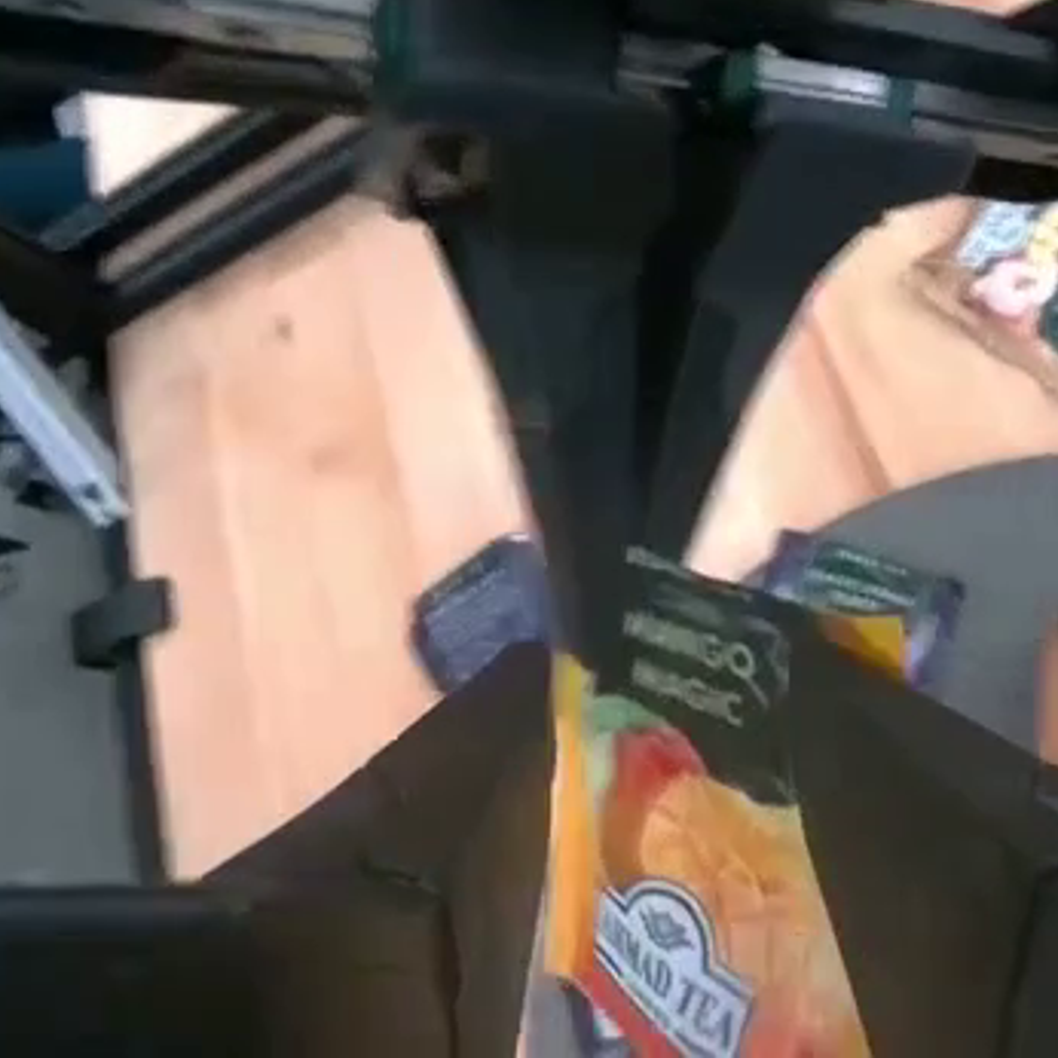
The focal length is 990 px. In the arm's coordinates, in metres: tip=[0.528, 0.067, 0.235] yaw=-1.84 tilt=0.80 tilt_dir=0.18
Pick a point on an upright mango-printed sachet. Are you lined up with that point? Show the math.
Upright mango-printed sachet: at (671, 814)
Spot straight below the gripper: (722, 704)
Gap right in the picture ≈ -0.010 m
Gap up in the picture ≈ -0.012 m
Picture right, in the arm's axes = (cos(yaw), sin(yaw)) = (cos(-1.84), sin(-1.84)) = (-0.266, -0.964)
Picture up, in the arm's axes = (-sin(yaw), cos(yaw)) = (0.964, -0.266)
Move = gap right × picture right + gap up × picture up = -0.010 × (-0.266, -0.964) + (-0.012) × (0.964, -0.266) = (-0.009, 0.013) m
Goal = tip + move = (0.528, 0.067) + (-0.009, 0.013) = (0.519, 0.080) m
Distance to move = √((-0.009)² + 0.013²) = 0.016 m
Lined up (within 0.02 m)? 0.016 < 0.02, so yes
